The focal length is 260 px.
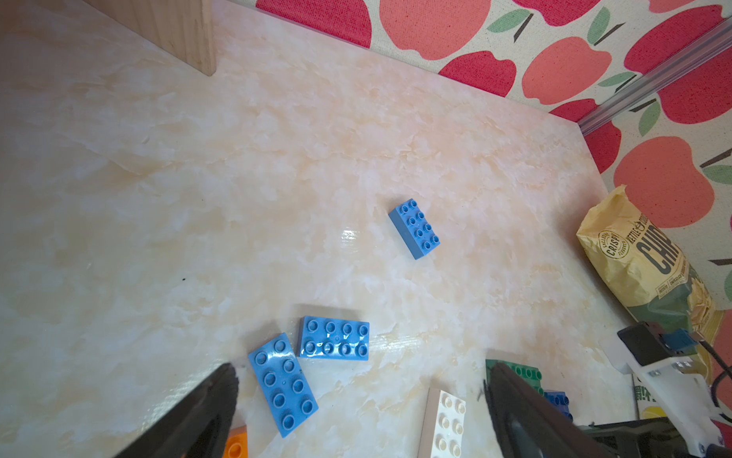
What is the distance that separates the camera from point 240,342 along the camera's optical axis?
228 mm

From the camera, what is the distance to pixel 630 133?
617mm

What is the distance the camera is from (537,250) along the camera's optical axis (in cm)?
42.8

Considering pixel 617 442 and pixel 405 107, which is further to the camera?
pixel 405 107

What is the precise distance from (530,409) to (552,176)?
1.881ft

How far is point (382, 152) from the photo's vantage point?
0.367 m

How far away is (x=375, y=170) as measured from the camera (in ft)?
1.153

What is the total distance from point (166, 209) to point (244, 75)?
18.2 cm

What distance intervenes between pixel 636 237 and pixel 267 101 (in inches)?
23.11

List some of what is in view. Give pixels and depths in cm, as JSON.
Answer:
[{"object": "light-blue brick", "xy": [282, 384], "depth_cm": 21.2}]

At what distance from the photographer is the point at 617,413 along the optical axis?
0.372 m

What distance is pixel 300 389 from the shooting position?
0.701ft

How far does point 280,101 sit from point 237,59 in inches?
2.76

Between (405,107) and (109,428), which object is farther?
(405,107)

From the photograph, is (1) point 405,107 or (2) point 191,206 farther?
(1) point 405,107

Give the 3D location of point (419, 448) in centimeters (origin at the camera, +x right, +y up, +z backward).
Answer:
(5.1, -19.4, -25.3)

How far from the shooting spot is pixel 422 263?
0.330 meters

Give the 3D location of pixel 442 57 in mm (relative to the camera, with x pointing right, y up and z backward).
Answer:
(146, 306, -501)
